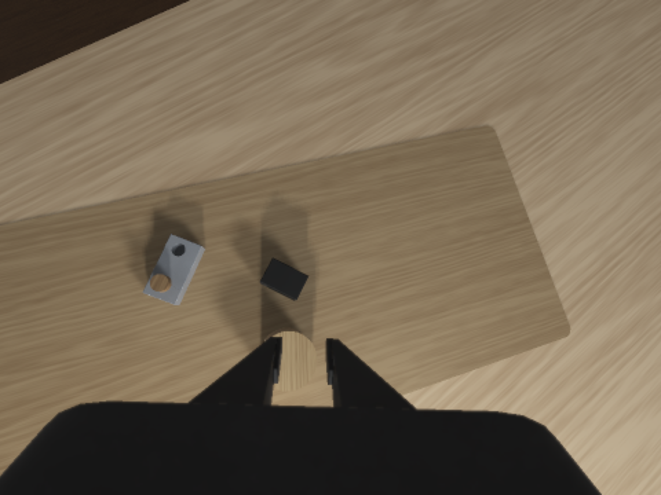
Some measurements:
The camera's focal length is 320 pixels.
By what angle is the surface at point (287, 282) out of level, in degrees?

0 degrees

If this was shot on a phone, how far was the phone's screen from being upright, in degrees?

75 degrees

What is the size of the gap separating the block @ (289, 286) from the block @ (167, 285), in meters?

0.075 m

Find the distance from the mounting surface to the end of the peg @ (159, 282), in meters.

0.013 m

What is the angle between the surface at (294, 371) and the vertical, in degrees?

90 degrees

